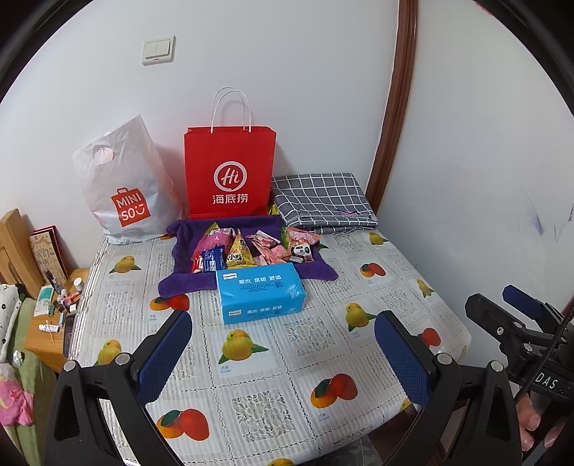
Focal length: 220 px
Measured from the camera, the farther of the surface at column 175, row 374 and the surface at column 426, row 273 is the surface at column 426, row 273.
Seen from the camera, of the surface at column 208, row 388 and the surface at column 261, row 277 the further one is the surface at column 261, row 277.
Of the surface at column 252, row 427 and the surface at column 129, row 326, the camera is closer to the surface at column 252, row 427.
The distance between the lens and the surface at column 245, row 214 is 612 millimeters.
